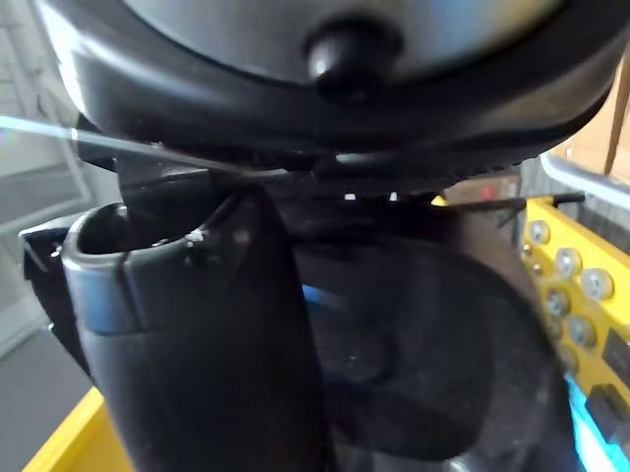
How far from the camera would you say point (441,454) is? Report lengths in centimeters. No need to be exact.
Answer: 10cm
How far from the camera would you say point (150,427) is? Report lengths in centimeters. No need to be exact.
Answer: 6cm
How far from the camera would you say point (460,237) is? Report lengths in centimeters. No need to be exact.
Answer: 9cm
